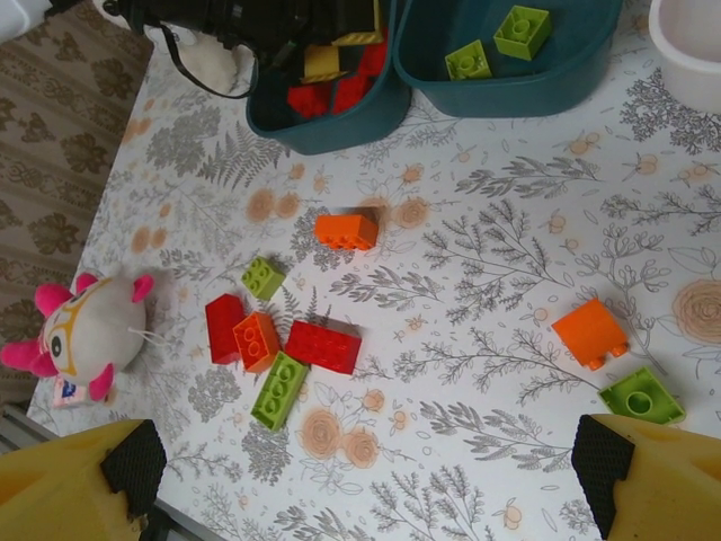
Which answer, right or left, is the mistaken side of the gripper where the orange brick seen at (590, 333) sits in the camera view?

left

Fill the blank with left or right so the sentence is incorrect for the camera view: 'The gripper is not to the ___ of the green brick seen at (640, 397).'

left

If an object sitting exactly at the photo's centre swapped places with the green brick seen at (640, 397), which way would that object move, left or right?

right

